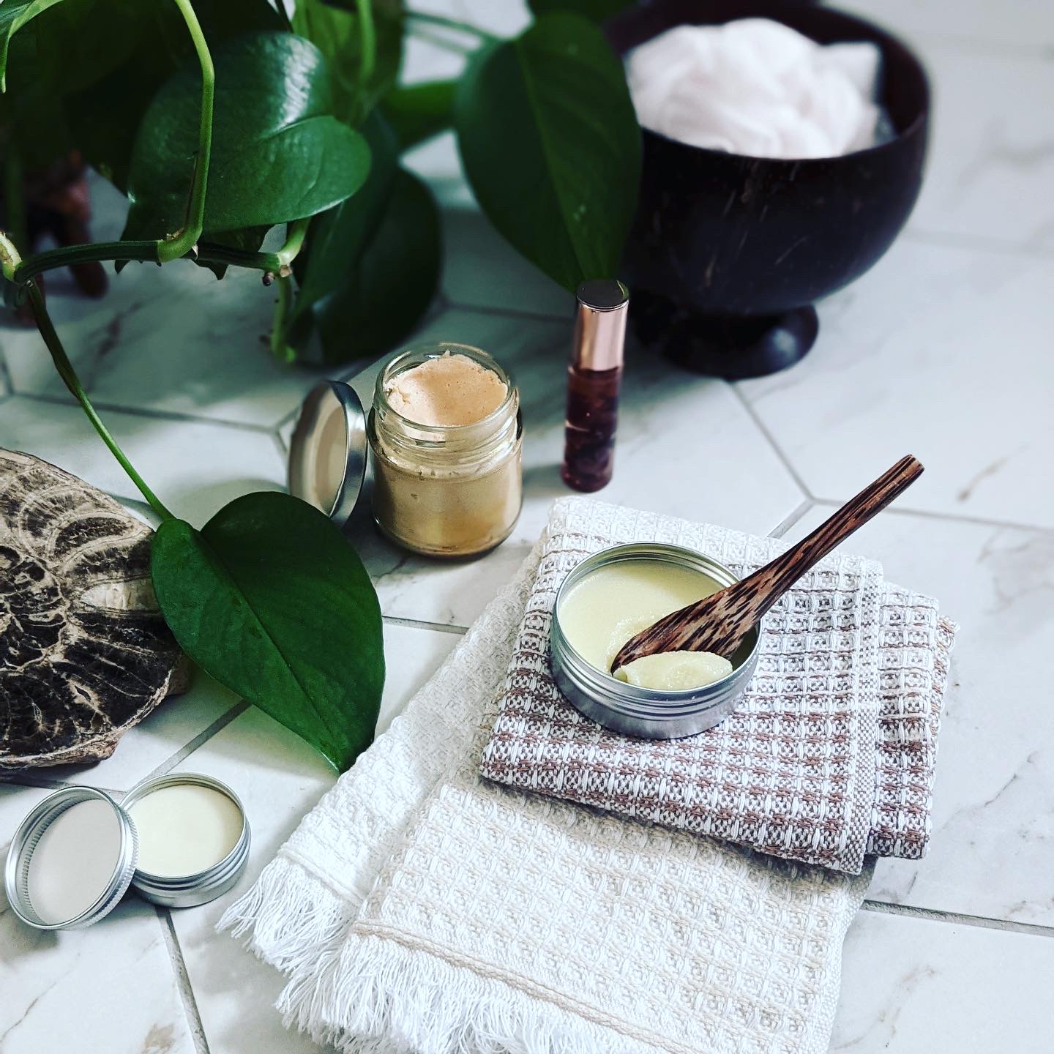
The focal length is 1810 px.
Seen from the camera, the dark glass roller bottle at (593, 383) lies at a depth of 710 millimeters.
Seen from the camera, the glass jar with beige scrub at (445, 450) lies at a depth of 667 millimeters.
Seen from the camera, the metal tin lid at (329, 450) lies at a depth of 710 millimeters.
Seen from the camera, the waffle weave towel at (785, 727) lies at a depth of 620 millimeters.
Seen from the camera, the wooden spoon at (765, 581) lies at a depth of 616 millimeters.
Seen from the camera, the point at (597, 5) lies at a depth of 870 millimeters.
